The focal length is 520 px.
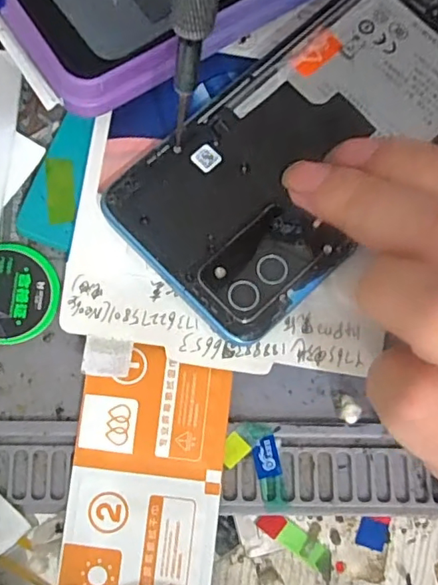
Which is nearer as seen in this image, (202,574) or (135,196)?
(202,574)

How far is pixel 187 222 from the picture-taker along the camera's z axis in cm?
18.8

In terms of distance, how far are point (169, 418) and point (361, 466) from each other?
69 mm

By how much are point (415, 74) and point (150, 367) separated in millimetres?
145

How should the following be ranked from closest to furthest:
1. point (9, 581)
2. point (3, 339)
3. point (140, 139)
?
point (9, 581) < point (3, 339) < point (140, 139)

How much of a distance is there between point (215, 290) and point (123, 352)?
3.7cm

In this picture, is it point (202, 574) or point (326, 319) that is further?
point (326, 319)

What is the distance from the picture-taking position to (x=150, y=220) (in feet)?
0.614

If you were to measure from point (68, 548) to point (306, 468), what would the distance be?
0.278 ft

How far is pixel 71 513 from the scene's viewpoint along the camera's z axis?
0.522 ft

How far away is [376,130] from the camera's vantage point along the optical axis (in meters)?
0.210

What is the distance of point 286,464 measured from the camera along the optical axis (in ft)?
0.569

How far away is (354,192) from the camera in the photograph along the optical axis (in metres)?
0.174

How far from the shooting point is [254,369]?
17.8 centimetres

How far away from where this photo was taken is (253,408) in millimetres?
181

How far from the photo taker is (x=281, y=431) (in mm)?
176

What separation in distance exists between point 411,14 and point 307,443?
0.540ft

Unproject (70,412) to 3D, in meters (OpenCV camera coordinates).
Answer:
(-0.052, 0.043, 0.174)

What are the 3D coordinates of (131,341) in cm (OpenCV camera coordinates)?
(-3.0, 1.9, 17.7)

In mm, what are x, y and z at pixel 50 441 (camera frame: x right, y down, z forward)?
(-59, 53, 170)

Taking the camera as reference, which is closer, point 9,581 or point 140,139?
point 9,581

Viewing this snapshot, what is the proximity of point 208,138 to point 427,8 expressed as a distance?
10.1 cm

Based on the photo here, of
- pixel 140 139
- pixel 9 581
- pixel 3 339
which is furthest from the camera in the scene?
pixel 140 139
